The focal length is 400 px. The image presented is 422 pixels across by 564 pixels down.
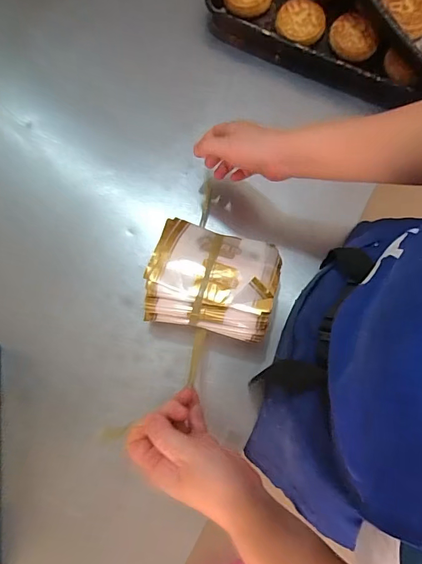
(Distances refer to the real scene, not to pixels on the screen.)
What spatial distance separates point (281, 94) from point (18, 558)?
759 mm

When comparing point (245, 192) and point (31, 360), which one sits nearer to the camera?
point (31, 360)

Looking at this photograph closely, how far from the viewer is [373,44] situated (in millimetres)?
623

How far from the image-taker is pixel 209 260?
500 millimetres

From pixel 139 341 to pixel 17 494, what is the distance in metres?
0.251

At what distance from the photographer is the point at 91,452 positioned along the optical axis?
54.5 centimetres

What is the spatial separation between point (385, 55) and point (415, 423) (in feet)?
2.074

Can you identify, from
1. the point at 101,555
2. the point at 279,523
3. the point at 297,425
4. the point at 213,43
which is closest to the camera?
the point at 279,523

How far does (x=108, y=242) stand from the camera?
584 mm

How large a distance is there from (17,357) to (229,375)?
294 mm

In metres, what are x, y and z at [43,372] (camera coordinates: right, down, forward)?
(-0.231, 0.125, 0.559)

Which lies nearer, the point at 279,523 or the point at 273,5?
the point at 279,523

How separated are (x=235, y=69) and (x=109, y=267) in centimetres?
37.9

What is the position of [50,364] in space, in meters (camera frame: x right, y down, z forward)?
(-0.223, 0.114, 0.561)

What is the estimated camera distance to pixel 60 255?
57.6cm

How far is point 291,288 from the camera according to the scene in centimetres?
56.6

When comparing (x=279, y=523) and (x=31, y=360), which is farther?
(x=31, y=360)

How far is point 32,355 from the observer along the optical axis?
562 millimetres

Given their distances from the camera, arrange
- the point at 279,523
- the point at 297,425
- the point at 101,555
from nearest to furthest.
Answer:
the point at 279,523 → the point at 297,425 → the point at 101,555

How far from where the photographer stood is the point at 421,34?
1.925 ft

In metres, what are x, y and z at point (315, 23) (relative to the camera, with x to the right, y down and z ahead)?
(0.161, -0.399, 0.626)

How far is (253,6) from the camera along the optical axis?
0.641 m

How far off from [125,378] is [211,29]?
0.557 meters
